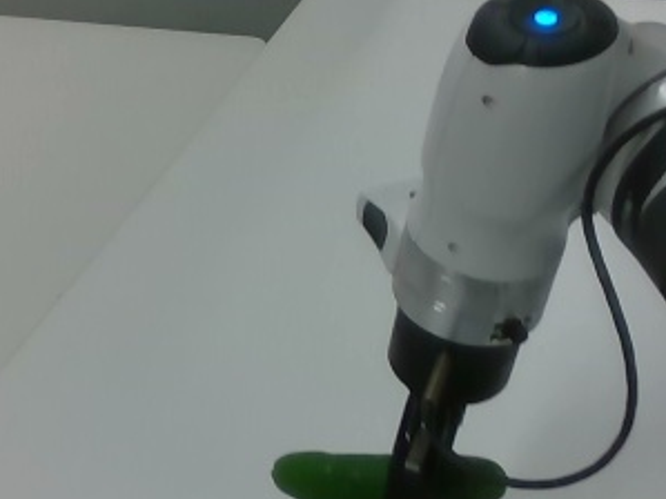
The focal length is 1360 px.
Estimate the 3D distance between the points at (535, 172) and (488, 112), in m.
0.039
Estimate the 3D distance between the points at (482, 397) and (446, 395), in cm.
2.2
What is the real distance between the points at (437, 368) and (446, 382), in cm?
1.0
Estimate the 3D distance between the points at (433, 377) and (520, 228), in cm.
12.0
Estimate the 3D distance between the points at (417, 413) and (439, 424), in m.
0.014
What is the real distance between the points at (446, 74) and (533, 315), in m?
0.147
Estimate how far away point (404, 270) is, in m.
0.747
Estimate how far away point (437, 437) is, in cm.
79.7
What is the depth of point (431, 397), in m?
0.783
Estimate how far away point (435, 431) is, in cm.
79.5
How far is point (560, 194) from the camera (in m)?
0.677
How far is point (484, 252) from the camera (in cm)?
70.2
